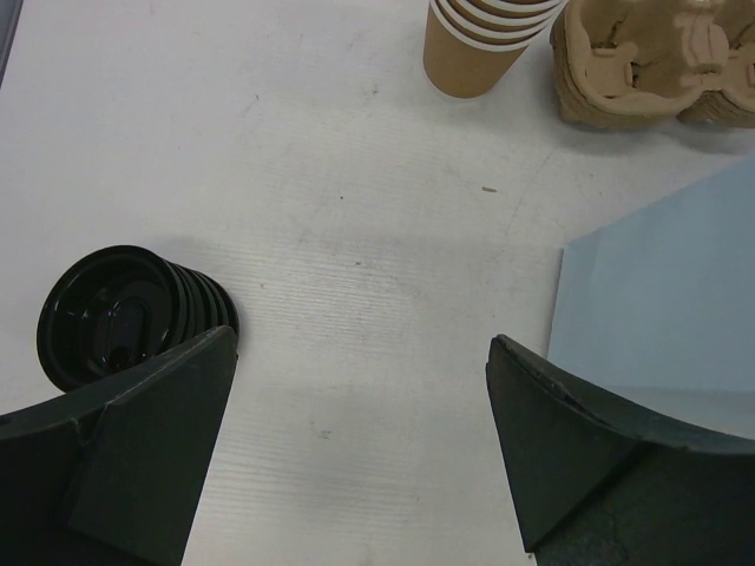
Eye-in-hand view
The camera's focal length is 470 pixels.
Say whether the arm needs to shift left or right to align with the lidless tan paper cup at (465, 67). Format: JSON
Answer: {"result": "right"}
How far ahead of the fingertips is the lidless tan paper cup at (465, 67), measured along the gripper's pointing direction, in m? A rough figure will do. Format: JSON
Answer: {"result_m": 0.25}
